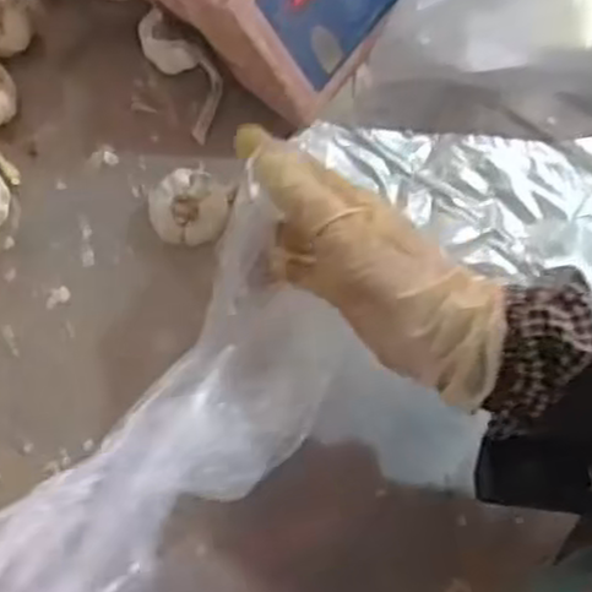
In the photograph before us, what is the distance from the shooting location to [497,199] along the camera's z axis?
583 mm

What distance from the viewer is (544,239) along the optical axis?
1.898ft

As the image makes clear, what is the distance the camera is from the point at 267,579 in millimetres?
547

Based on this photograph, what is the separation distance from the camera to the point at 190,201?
21.31 inches

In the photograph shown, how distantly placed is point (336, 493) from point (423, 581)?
2.64 inches

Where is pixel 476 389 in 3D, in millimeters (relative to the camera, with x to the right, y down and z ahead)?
(78, 41, 424)

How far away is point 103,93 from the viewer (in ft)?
1.90

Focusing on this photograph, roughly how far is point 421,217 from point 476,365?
0.17 metres

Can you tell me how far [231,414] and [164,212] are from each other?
13.6 cm

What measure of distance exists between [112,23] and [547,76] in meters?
0.29

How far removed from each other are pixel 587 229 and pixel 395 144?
0.13 meters

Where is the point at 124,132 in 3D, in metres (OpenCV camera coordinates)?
(-0.110, -0.104, 0.578)

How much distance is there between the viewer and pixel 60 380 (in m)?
0.54

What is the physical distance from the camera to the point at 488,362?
415mm

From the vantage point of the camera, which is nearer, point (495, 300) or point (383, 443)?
point (495, 300)

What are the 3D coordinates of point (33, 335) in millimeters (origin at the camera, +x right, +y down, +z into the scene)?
(-160, 24, 547)

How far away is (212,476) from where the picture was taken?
0.47 metres

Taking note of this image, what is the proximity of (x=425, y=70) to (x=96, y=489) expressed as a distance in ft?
1.02

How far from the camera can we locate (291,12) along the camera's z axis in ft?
1.75

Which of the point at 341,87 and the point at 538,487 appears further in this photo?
the point at 341,87

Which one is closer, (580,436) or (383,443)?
(580,436)
